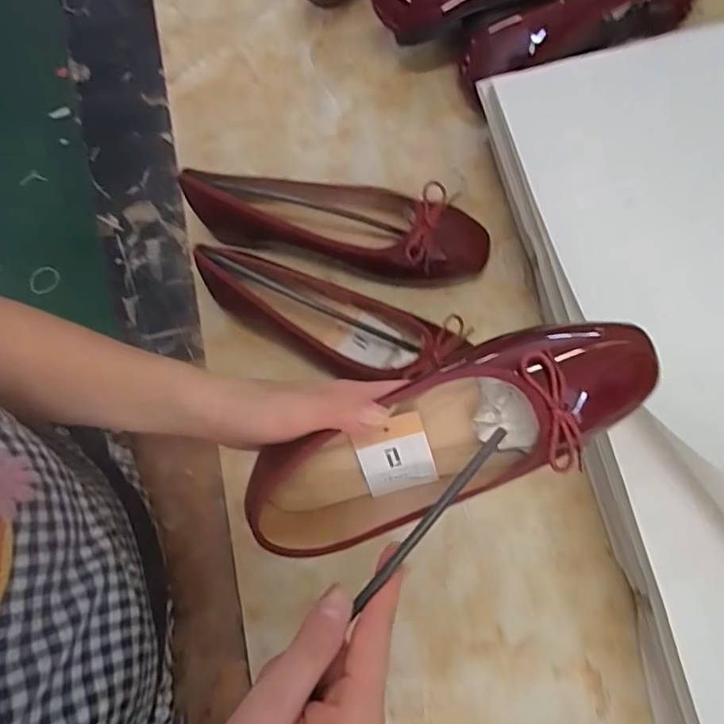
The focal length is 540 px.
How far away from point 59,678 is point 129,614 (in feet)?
0.15

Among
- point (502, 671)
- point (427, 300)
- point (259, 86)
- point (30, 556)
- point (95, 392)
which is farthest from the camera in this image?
point (259, 86)

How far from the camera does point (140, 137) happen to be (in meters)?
0.52

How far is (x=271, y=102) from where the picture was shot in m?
0.50

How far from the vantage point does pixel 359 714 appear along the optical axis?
0.717 feet

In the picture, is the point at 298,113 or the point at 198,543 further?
the point at 298,113

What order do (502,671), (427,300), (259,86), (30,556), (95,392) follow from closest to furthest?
(30,556) → (95,392) → (502,671) → (427,300) → (259,86)

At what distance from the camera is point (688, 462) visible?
0.32m

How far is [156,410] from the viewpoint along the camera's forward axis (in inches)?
13.10

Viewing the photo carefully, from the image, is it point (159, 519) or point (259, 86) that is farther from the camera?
point (259, 86)

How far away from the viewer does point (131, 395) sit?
331 mm

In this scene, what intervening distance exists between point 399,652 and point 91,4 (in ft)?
2.21

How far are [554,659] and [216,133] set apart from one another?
1.701 ft

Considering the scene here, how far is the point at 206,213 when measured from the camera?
17.56 inches

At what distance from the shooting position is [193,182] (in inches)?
16.43

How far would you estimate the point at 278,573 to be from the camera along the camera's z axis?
412 mm

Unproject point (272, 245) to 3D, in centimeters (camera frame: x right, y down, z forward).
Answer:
(-7.6, -9.9, 45.8)

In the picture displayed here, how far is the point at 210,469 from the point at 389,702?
0.22m

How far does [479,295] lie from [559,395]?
7.57 inches

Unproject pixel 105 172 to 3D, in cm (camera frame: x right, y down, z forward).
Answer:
(-24.4, -18.0, 51.0)

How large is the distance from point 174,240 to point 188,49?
198mm

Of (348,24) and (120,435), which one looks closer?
(120,435)

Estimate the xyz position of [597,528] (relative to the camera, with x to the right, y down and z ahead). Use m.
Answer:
(0.180, 0.127, 0.411)
